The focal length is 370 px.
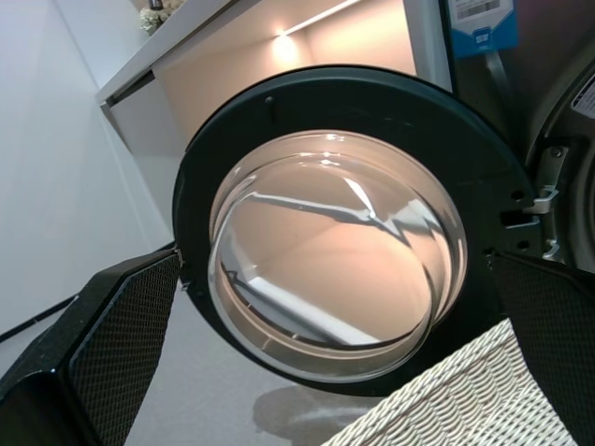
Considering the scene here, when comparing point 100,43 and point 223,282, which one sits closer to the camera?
point 223,282

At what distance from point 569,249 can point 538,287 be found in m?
0.38

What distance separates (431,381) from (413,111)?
237mm

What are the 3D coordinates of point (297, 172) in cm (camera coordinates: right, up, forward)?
(0.1, 4.9, 35.8)

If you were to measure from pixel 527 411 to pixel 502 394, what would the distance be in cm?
2.2

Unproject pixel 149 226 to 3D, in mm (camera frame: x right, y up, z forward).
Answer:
(-734, -19, 1812)

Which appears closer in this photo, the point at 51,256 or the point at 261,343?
the point at 261,343

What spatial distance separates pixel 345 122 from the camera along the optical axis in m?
0.35

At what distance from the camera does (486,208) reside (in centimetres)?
35.6

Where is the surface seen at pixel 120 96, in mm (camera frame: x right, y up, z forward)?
(-652, 465, 1341)

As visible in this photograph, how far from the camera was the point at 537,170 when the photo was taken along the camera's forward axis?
36.9cm

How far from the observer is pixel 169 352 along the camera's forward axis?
3.526 feet

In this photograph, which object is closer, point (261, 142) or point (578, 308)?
point (578, 308)

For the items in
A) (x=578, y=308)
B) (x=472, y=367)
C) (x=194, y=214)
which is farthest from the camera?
(x=194, y=214)

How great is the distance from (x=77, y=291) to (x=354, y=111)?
5.867 ft

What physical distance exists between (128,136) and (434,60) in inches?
57.23

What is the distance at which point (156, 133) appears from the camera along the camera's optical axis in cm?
119.4

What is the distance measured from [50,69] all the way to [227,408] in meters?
1.47

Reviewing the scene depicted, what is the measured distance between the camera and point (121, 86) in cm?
117.3

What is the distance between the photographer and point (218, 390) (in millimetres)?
894

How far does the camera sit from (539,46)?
31.3 centimetres

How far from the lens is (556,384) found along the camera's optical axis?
3.26 inches

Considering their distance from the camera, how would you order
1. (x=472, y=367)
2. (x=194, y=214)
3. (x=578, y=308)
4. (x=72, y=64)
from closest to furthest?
(x=578, y=308) → (x=472, y=367) → (x=194, y=214) → (x=72, y=64)
